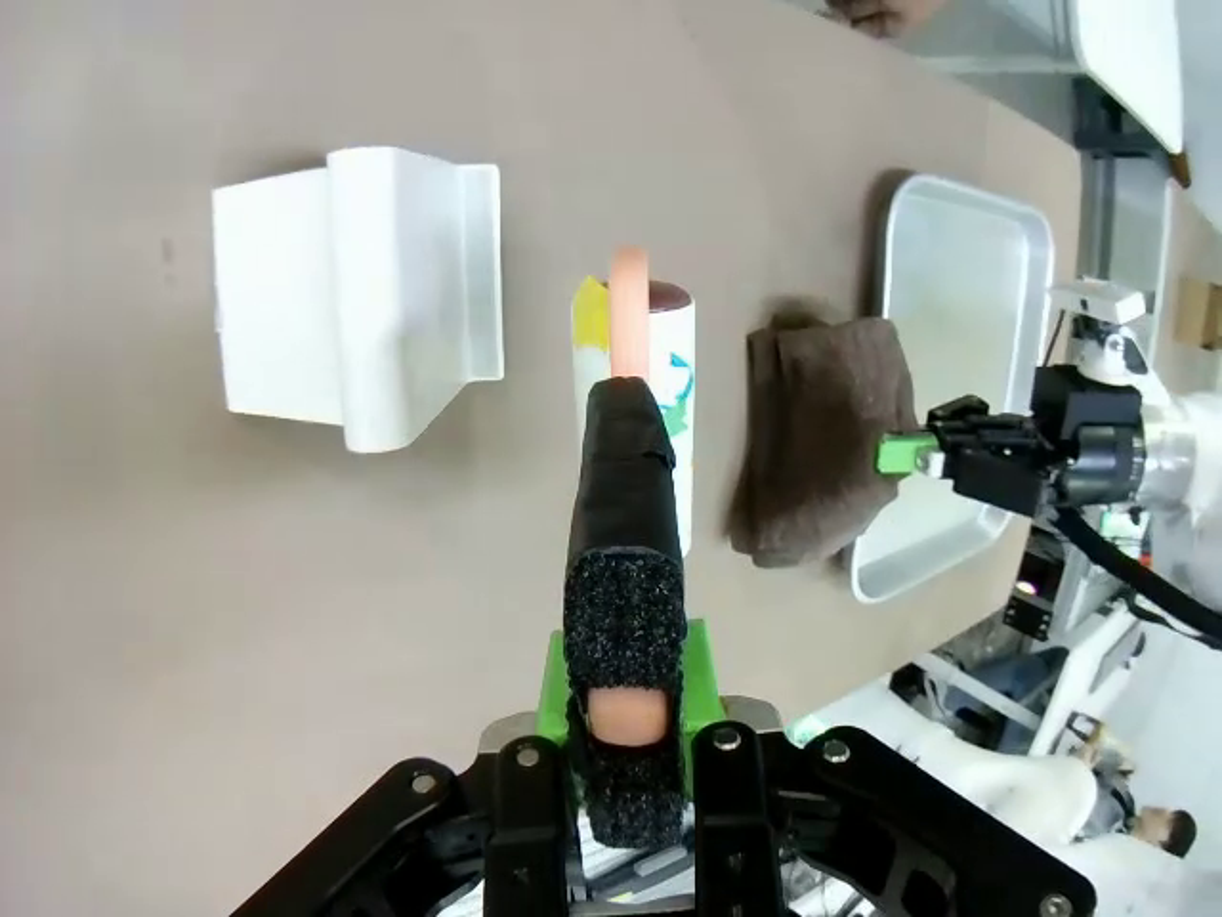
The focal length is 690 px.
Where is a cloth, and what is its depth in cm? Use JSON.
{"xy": [829, 386], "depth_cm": 41.2}
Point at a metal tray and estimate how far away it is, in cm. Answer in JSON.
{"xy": [965, 285], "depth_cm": 57.1}
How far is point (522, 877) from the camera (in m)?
0.083
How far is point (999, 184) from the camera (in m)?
0.566
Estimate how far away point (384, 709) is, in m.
0.383
